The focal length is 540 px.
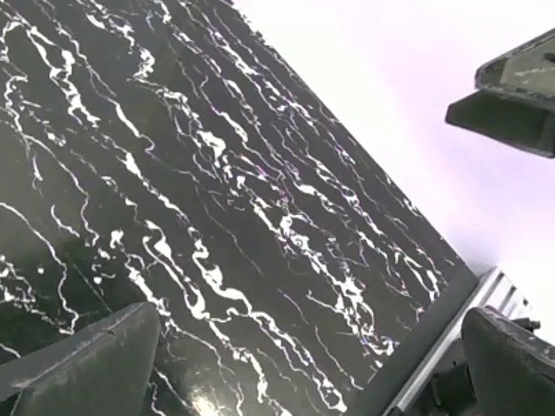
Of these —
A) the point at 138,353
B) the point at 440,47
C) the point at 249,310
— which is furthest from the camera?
the point at 440,47

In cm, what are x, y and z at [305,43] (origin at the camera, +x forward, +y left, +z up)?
(94.8, -4.9, 28.2)

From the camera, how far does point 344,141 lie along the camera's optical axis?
2.820ft

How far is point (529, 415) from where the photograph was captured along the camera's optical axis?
0.330ft

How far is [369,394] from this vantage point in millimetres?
589

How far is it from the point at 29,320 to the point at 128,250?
119 mm

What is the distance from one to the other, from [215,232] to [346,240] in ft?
0.635

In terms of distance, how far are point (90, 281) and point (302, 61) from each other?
0.572m

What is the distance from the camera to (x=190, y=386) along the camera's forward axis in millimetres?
491

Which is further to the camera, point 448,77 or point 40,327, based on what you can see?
point 448,77

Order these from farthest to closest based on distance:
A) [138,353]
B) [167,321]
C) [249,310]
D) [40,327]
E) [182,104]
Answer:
[182,104], [249,310], [167,321], [40,327], [138,353]

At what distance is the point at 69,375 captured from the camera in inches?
3.89

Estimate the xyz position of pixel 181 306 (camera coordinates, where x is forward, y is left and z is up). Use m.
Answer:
(0.536, 0.095, -0.098)

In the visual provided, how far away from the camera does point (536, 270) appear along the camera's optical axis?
32.95 inches

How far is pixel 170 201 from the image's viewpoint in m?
0.609

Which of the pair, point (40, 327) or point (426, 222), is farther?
point (426, 222)

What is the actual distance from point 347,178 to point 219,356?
373 millimetres

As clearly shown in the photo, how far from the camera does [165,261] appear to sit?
56.1 cm

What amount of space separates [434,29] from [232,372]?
23.06 inches

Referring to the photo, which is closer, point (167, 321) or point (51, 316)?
point (51, 316)

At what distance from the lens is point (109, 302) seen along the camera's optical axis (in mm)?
503

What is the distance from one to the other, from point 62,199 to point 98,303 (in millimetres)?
117

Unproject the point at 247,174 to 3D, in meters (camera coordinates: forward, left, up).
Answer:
(0.698, 0.038, 0.042)
